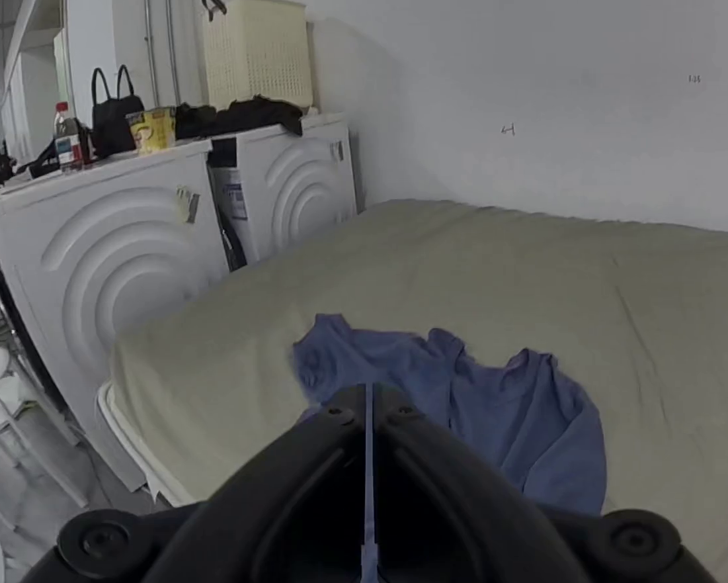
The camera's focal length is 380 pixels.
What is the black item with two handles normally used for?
Carrying personal belongings
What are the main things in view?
There is a blue garment on a covered bed, two white machines, a black bag, a bottle with a red cap, a yellow tub and a cream basket.
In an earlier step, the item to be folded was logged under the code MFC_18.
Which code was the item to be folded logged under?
MFC_18
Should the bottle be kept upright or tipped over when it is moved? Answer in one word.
Upright
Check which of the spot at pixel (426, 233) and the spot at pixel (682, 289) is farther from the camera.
The spot at pixel (426, 233).
